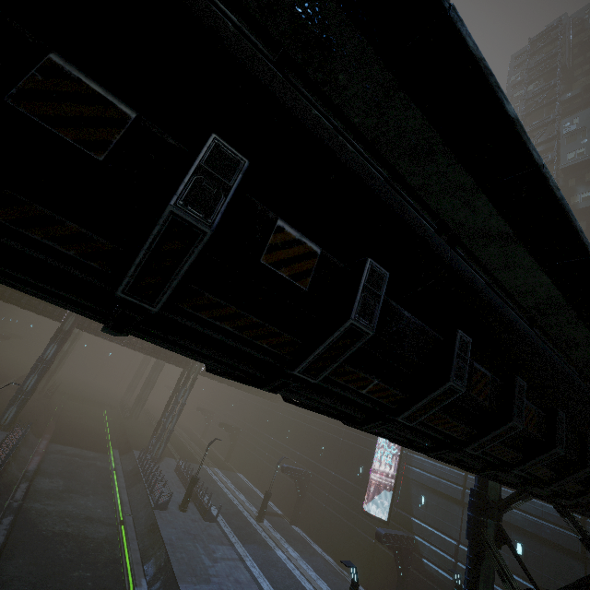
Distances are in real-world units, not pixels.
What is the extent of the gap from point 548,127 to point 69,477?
73.8 m

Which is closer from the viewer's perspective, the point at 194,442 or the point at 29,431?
the point at 29,431

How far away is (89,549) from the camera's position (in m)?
17.3

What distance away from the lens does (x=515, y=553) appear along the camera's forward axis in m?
8.13

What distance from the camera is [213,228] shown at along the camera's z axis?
1572mm

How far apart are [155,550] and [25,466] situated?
47.1ft

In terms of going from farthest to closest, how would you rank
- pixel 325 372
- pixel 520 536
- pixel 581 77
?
pixel 581 77 > pixel 520 536 > pixel 325 372

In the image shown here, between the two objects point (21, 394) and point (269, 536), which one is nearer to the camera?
point (269, 536)

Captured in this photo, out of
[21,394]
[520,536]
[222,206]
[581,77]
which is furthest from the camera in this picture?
[581,77]

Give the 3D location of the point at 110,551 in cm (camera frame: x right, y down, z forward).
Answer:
(-1113, 1546, 1777)

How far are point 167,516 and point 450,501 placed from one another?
2046 cm

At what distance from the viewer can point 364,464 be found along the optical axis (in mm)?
26922

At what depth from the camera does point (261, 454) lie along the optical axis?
38.8 m

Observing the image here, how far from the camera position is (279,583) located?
18891mm

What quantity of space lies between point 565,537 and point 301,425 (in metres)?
24.2

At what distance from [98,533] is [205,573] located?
7.79m

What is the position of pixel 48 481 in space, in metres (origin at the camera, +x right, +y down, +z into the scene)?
(-19.17, 14.52, 22.94)

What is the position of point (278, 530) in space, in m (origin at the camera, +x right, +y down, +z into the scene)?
(-1.46, 21.38, 26.78)

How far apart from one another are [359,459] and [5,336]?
212 ft

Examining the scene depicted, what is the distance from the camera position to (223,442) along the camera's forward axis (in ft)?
159

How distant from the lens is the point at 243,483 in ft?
121

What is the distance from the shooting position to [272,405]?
4225 centimetres

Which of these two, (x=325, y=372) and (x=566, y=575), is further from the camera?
(x=566, y=575)
